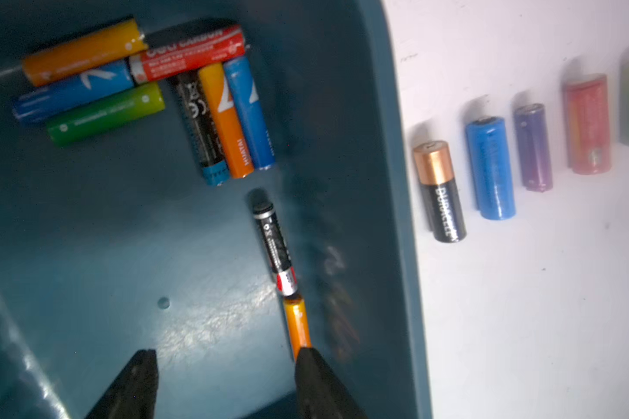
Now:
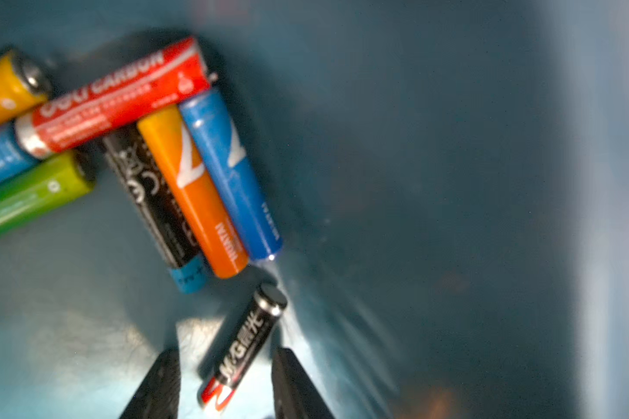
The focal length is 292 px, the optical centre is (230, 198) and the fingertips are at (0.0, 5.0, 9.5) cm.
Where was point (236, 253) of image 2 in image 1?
[247, 160]
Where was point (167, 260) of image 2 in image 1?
[204, 159]
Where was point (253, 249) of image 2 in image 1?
[257, 160]
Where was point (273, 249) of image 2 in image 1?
[269, 162]
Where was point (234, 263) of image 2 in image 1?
[245, 167]
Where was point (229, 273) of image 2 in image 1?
[241, 174]
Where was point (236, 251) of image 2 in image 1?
[247, 159]
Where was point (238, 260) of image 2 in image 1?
[248, 166]
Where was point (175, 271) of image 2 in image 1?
[208, 168]
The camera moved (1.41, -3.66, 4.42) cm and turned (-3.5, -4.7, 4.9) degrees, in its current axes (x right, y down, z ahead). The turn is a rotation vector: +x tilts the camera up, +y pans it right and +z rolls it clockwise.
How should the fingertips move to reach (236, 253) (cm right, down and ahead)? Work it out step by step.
Same point in image 1: (247, 160)
Lens distortion: small
With the camera's turn undone = (247, 160) rotated by (3.5, 4.7, -4.9) degrees = (267, 139)
Parallax in y = 139 − 253 = -114 px
Pixels from centre = 139 − 198 = -59 px
Depth = (focal length × move down − pixels from centre × move ahead) / parallax = (292 × (-3.66) − (-59) × 4.42) / (-114) = (-1068.72 − (-260.78)) / (-114) = -807.94 / (-114) = 7.1 cm
Right of the camera = (x − centre x) × depth / focal length = (236 − 230) × 7.1 / 292 = 0.1 cm
Down from the camera = (y − centre y) × depth / focal length = (253 − 198) × 7.1 / 292 = 1.3 cm
Offset = (right, down, depth) − fingertips = (0.1, 1.3, 7.1) − (0.0, 5.0, 9.5) = (0.1, -3.7, -2.4) cm
Is that point where the fingertips would close? no
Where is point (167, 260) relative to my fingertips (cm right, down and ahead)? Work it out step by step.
Same point in image 1: (204, 159)
Lens distortion: small
With the camera's turn undone = (204, 159) rotated by (3.5, 4.7, -4.9) degrees = (224, 142)
Parallax in y = 142 − 260 = -118 px
Pixels from centre = 142 − 198 = -56 px
Depth = (focal length × move down − pixels from centre × move ahead) / parallax = (292 × (-3.66) − (-56) × 4.42) / (-118) = (-1068.72 − (-247.52)) / (-118) = -821.2 / (-118) = 7.0 cm
Right of the camera = (x − centre x) × depth / focal length = (167 − 230) × 7.0 / 292 = -1.5 cm
Down from the camera = (y − centre y) × depth / focal length = (260 − 198) × 7.0 / 292 = 1.5 cm
Offset = (right, down, depth) − fingertips = (-1.5, 1.5, 7.0) − (0.0, 5.0, 9.5) = (-1.5, -3.5, -2.5) cm
Is that point where the fingertips would close? no
